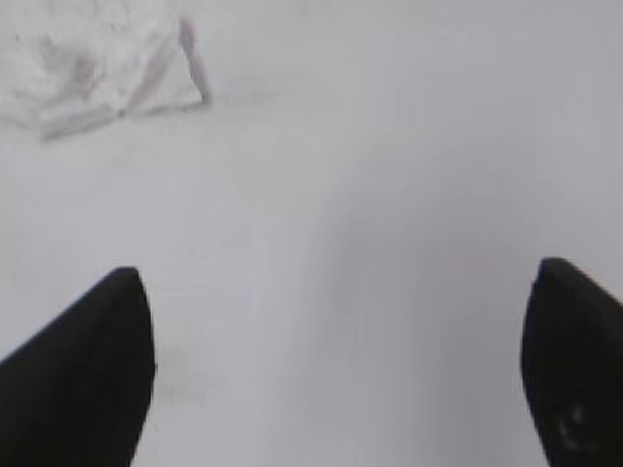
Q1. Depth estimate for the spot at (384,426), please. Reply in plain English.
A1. 37.4 cm from the camera.

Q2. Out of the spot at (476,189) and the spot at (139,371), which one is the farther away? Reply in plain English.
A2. The spot at (476,189), by depth.

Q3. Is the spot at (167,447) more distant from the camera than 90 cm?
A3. no

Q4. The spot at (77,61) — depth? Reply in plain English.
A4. Estimated at 32.1 cm.

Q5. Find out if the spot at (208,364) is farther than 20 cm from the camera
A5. yes

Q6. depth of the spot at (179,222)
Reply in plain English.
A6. The spot at (179,222) sits about 34.9 cm away.

